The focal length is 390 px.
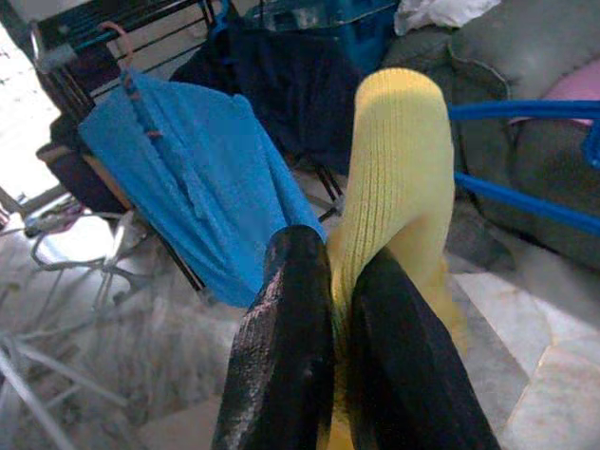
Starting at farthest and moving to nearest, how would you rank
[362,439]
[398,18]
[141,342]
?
1. [141,342]
2. [398,18]
3. [362,439]

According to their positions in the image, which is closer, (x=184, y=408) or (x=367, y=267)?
(x=367, y=267)

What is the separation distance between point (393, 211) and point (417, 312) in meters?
0.02

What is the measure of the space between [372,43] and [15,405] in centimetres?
113.1

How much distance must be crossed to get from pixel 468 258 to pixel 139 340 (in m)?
1.03

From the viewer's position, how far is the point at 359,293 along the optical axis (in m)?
0.07

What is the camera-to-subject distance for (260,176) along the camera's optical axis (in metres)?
0.73

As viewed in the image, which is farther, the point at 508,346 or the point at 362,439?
the point at 508,346

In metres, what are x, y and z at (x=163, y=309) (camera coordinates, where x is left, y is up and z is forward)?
(0.461, -0.284, 1.305)

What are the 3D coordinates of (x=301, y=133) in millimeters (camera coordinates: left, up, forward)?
(-3, 182, 765)

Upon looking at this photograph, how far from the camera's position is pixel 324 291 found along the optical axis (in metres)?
0.07

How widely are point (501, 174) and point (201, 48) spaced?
72.9 centimetres

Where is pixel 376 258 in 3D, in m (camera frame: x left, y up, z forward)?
(-0.015, -0.006, 0.073)

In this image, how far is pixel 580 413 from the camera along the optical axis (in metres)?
0.70

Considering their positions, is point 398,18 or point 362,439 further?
point 398,18

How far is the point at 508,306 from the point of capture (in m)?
0.90

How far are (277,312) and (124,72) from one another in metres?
0.71

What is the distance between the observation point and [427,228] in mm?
88

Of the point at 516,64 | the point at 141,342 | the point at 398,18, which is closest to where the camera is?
the point at 516,64

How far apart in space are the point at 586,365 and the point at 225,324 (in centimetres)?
89.1

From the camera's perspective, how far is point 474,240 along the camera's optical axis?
1.08 meters

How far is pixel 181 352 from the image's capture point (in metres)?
1.13

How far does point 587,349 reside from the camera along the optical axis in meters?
0.78
